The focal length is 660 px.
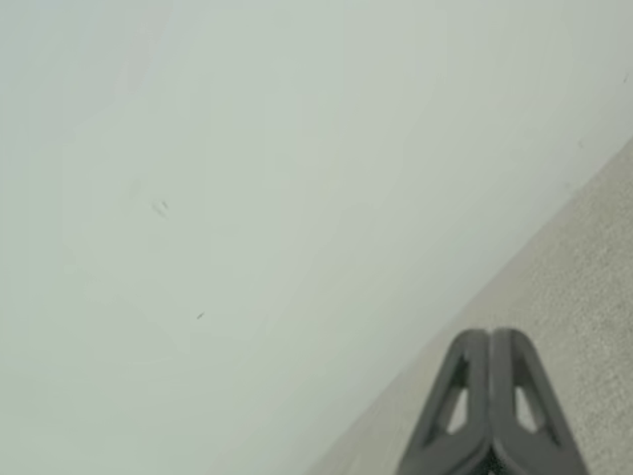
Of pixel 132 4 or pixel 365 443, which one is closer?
pixel 365 443

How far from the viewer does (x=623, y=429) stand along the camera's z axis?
0.755ft

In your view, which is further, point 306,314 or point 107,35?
point 306,314

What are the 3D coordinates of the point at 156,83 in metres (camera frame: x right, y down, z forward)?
(-0.141, -0.140, 0.666)

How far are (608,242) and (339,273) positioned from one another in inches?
16.04

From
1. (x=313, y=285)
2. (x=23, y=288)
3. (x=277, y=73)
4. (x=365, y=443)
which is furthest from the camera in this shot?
(x=23, y=288)

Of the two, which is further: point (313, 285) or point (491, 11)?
point (313, 285)

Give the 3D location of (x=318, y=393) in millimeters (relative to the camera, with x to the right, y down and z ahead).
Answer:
(1, 189, 805)

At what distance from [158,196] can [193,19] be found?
7.30 inches

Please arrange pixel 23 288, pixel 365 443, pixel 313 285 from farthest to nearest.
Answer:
pixel 23 288
pixel 313 285
pixel 365 443

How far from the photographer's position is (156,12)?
63.4 centimetres

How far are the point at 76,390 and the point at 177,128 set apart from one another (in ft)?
1.344

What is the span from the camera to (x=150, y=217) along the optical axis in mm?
742

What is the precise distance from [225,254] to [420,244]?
0.211 metres

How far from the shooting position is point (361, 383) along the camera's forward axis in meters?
0.781

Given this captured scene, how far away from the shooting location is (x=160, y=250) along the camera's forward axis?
0.760 m

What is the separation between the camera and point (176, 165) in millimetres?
704

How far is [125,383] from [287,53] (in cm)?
48.0

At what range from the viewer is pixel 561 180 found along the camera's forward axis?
1.961ft

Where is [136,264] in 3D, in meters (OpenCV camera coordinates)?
(-0.190, 0.031, 0.775)

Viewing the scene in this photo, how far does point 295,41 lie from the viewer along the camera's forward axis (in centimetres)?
61.1

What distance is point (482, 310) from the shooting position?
454mm

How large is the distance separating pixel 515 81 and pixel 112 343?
56.5cm
